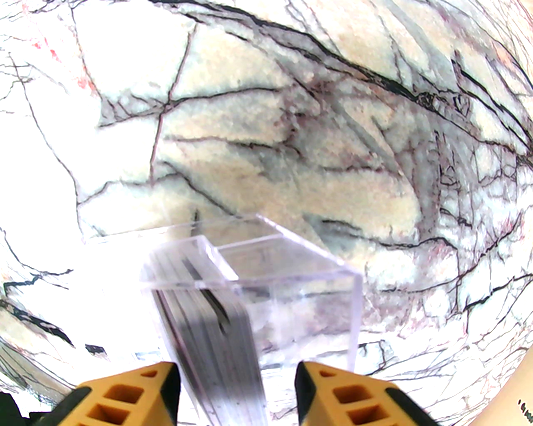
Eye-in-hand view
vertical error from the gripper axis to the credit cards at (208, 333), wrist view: up: 1 cm
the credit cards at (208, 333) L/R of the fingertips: left
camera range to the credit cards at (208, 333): 9 cm
